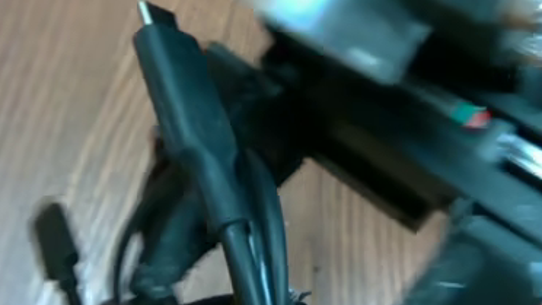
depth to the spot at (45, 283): 28 cm
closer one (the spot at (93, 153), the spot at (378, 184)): The spot at (378, 184)
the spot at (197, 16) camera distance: 39 cm
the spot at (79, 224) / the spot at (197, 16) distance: 19 cm
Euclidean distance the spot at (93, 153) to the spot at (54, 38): 10 cm
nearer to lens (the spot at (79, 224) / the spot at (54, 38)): The spot at (79, 224)
